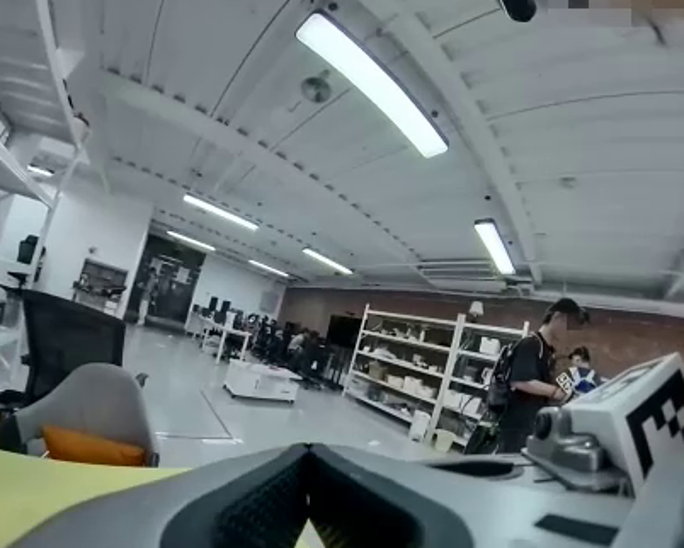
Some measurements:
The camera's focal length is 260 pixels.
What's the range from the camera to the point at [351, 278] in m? ~5.25m
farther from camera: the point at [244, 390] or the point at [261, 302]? the point at [261, 302]
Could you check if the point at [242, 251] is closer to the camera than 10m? yes
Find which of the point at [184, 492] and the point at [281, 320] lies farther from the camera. the point at [281, 320]
